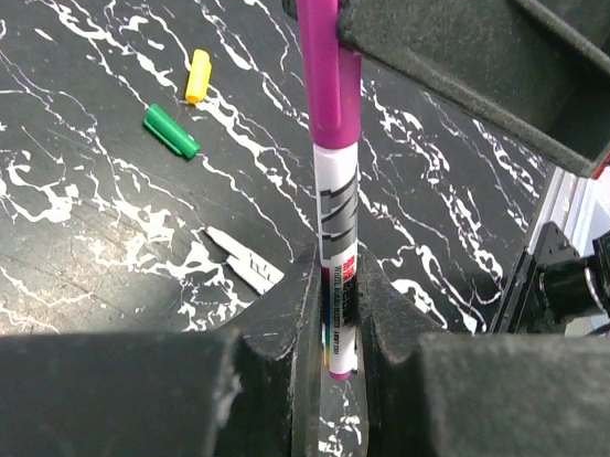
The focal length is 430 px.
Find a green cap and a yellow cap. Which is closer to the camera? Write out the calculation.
Green cap: pixel (158, 121), depth ≈ 28.5 cm
Yellow cap: pixel (200, 75), depth ≈ 31.6 cm
Depths: 28.5 < 31.6
Answer: green cap
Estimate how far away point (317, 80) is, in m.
0.080
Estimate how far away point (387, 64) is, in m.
0.075
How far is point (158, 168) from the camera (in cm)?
28.4
